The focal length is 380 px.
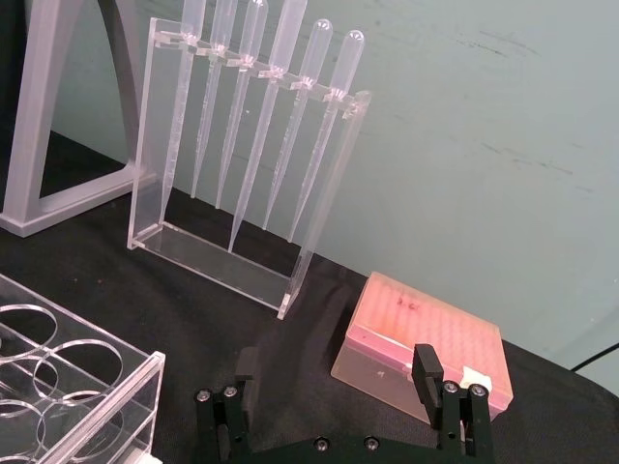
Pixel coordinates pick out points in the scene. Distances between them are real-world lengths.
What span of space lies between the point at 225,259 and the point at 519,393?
289 millimetres

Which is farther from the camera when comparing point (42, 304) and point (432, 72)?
point (432, 72)

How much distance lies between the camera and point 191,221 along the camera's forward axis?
39.8 cm

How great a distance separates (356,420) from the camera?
25.9 cm

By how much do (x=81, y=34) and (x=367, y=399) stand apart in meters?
0.85

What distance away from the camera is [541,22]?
52.1 centimetres

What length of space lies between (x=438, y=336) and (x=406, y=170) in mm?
427

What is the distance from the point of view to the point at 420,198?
67.1 centimetres

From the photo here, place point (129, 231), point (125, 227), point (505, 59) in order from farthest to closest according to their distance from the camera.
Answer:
point (505, 59), point (125, 227), point (129, 231)

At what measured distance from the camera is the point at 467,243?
679 millimetres

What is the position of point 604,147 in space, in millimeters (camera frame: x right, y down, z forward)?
(436, -126, 557)

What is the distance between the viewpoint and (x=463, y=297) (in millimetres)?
728

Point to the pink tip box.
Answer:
(425, 338)

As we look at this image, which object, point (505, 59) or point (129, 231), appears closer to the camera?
point (129, 231)

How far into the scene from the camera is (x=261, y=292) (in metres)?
0.34

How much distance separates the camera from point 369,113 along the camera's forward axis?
25.14 inches

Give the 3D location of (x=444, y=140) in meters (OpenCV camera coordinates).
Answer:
(0.221, -0.151, 0.620)

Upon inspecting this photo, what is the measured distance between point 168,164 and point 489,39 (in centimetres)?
49.7
